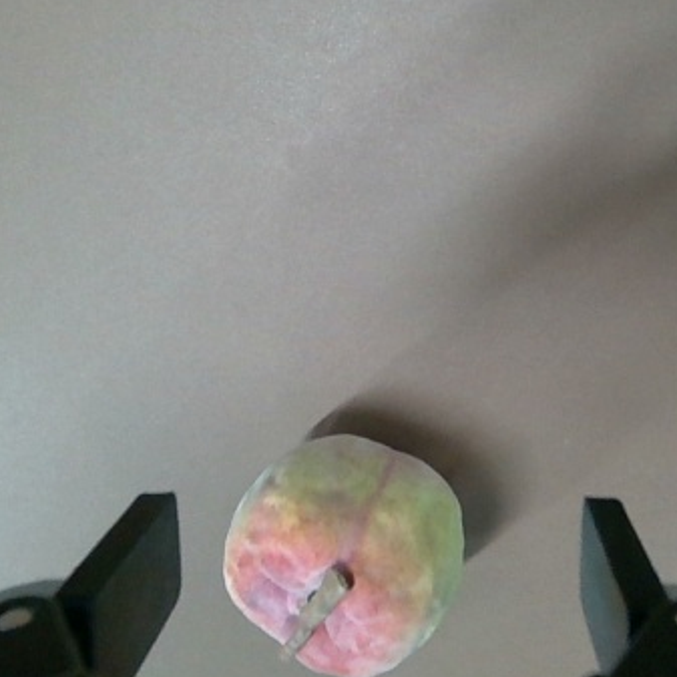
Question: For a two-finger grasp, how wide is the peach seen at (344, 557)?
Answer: 2.8 inches.

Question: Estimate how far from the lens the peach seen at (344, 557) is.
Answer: 8.6 inches.

